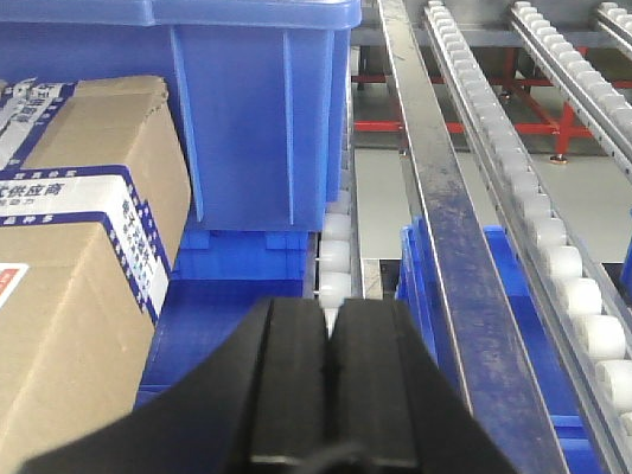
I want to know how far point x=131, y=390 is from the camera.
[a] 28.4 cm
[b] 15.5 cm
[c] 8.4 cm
[a] 28.4 cm
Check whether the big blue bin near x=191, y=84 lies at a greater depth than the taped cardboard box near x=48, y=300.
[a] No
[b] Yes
[b] Yes
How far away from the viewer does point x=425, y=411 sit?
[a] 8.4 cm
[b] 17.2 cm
[a] 8.4 cm
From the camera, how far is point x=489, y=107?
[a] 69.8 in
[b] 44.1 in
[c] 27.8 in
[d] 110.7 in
[c] 27.8 in
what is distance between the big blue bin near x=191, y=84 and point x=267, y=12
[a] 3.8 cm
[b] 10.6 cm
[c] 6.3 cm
[c] 6.3 cm
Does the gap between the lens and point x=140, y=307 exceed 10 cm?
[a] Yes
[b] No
[a] Yes
